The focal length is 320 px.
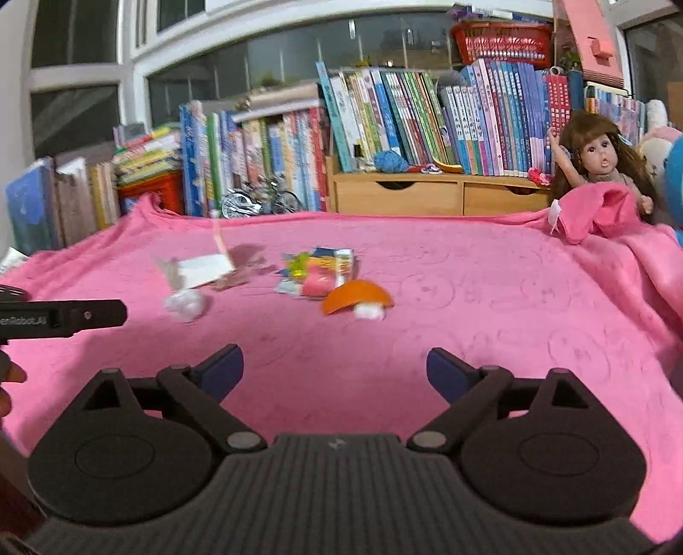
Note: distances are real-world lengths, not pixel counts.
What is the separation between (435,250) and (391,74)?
390 mm

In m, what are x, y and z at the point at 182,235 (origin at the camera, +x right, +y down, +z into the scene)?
(-0.330, -0.078, 0.612)

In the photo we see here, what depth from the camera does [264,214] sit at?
2.204 feet

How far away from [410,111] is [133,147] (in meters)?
0.70

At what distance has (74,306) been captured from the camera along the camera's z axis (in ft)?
0.52

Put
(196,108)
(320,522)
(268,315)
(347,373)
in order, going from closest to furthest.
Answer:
(320,522) → (347,373) → (268,315) → (196,108)

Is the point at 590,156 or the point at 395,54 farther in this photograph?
the point at 395,54

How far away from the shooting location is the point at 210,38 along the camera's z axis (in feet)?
2.30

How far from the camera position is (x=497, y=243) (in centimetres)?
43.9

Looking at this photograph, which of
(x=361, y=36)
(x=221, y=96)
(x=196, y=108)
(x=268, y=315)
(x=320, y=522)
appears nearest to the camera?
(x=320, y=522)

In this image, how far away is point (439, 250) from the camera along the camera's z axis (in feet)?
1.41

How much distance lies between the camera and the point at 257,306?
1.080 feet

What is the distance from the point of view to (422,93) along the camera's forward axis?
0.55 metres

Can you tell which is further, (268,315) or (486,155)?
(486,155)

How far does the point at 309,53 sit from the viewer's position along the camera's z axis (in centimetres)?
76.0

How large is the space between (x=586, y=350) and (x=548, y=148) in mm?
470

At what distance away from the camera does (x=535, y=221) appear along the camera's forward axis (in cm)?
48.1

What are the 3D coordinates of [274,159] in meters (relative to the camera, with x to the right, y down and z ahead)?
(-0.142, -0.252, 0.666)

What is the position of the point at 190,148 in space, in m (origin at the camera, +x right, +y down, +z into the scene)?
(-0.343, -0.289, 0.642)

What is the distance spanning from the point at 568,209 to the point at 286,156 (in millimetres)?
558

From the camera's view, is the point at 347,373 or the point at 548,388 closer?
the point at 548,388

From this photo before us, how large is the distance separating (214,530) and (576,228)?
0.50m

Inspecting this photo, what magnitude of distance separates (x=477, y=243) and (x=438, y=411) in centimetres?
32.2
